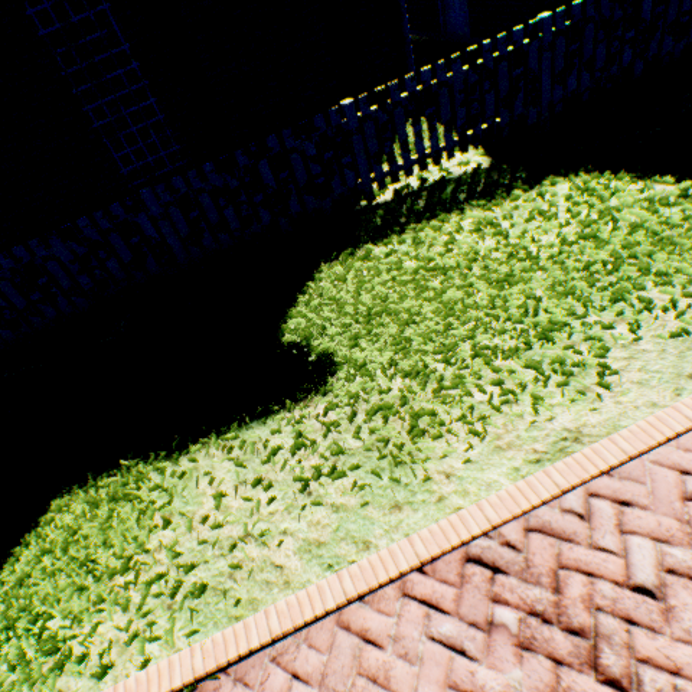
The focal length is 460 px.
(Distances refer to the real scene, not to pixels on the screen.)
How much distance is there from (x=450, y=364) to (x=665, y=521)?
5.64 ft

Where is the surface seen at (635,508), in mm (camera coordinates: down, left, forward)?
(967, -1712, 2973)

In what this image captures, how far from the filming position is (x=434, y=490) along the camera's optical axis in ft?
11.0

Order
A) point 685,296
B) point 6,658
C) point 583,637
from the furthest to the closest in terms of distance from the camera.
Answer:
point 685,296 → point 6,658 → point 583,637

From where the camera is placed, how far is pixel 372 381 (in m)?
4.03

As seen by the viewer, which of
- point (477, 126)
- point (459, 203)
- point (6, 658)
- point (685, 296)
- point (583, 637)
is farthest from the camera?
point (477, 126)

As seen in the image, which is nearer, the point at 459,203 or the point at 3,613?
the point at 3,613

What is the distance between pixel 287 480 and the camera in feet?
11.9

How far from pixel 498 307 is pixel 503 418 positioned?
120cm

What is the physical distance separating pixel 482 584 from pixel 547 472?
0.85 metres

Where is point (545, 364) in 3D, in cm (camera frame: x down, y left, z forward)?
(14, -158, 389)

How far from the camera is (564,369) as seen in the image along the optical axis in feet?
12.3

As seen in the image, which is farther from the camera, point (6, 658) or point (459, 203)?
point (459, 203)

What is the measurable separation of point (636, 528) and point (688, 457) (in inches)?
24.9

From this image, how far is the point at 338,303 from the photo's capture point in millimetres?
4888

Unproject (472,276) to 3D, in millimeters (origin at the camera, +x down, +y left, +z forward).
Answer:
(-715, -1245, 4792)

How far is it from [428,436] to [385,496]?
565mm

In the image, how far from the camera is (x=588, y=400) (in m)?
3.59

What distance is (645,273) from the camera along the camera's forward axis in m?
4.35

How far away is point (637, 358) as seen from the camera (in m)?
3.77

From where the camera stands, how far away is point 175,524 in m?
3.51

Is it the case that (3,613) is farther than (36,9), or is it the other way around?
(36,9)

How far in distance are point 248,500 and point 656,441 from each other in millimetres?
2828
